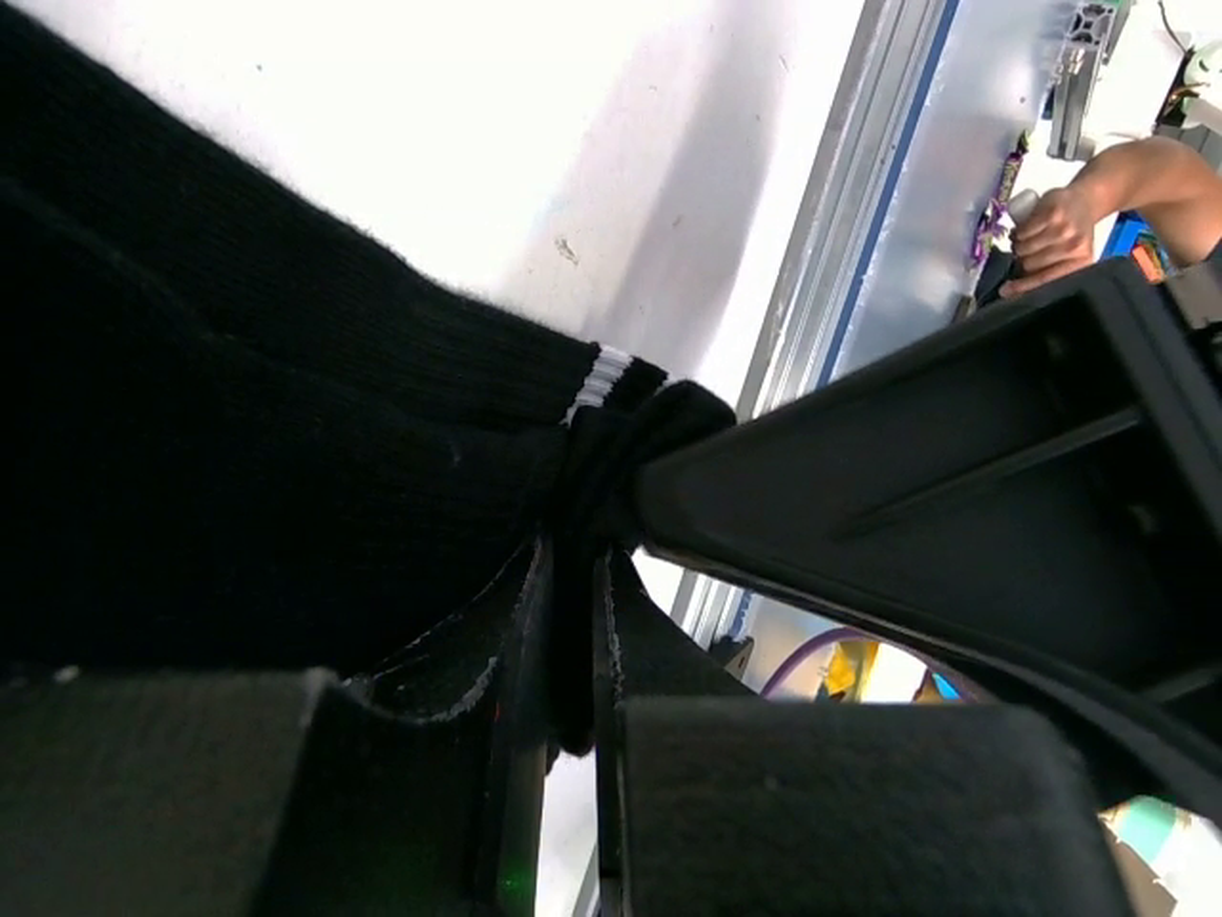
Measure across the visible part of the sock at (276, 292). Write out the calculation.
Physical size ≈ 1.7 cm
Edge pixels: (247, 345), (322, 212)
Size in the image = √((322 - 247)² + (345 - 212)²) = 153 px
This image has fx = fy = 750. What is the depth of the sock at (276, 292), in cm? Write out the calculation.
Distance from the camera = focal length × physical size / size in the image = 750 × 1.7 / 153 = 8.3 cm
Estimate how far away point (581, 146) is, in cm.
12.2
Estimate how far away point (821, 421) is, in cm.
12.9
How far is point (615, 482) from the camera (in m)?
0.141
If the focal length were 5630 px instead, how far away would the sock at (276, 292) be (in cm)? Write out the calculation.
Distance from the camera = focal length × physical size / size in the image = 5630 × 1.7 / 153 = 62.6 cm
